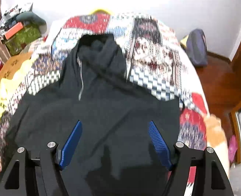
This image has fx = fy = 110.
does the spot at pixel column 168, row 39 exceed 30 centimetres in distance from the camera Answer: yes
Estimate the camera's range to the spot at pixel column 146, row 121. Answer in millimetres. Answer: 248 millimetres
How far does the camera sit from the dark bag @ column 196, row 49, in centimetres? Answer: 100.6 centimetres
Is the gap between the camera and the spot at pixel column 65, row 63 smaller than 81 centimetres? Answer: yes
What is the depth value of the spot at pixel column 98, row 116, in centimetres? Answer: 24.8 centimetres
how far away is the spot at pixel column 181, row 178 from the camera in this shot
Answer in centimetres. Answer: 4.6 centimetres
